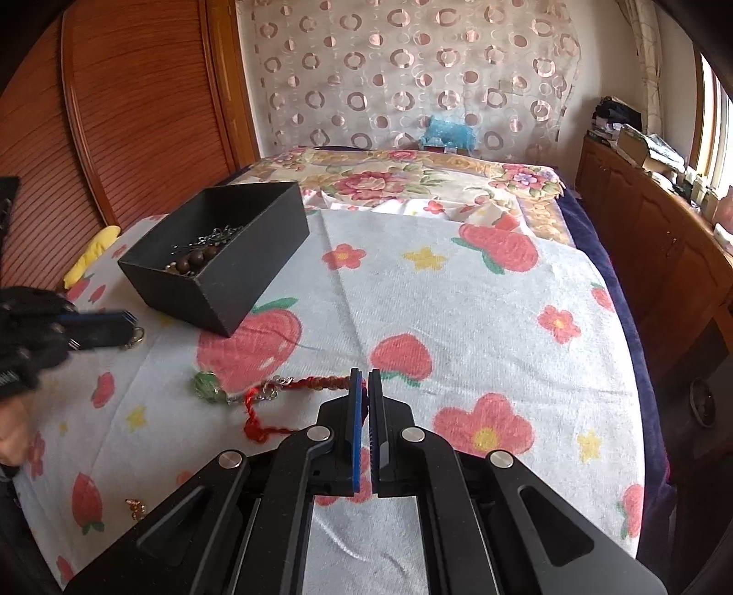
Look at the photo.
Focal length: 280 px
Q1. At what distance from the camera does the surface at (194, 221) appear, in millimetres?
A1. Estimated at 249 mm.

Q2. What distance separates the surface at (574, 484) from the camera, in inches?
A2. The depth is 3.7 in.

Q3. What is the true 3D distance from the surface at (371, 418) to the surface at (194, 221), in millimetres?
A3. Around 273 mm.

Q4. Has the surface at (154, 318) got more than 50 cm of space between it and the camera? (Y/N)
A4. N

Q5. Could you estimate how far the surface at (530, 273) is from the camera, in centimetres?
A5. It's roughly 20.0 cm from the lens.

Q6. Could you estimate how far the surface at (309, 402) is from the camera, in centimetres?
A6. Its depth is about 14.5 cm.

